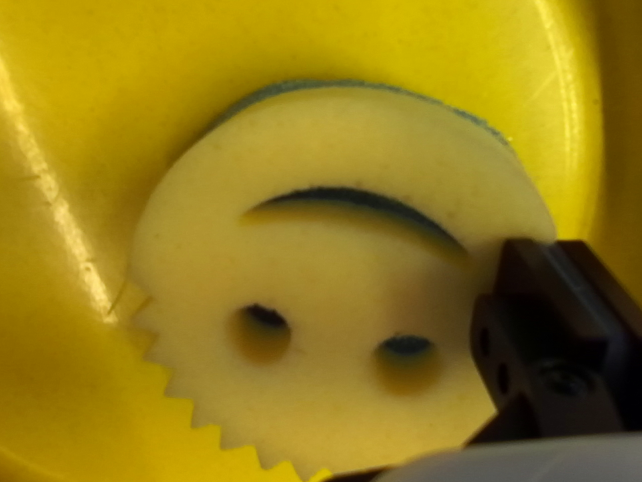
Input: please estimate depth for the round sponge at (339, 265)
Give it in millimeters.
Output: 159 millimeters
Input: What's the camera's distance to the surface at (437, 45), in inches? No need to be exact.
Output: 8 inches
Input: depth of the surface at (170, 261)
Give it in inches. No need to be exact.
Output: 6 inches
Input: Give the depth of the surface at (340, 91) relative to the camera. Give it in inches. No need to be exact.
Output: 6 inches
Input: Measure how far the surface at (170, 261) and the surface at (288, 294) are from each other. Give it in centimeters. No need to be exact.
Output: 3 centimeters
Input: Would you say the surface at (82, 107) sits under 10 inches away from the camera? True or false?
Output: True
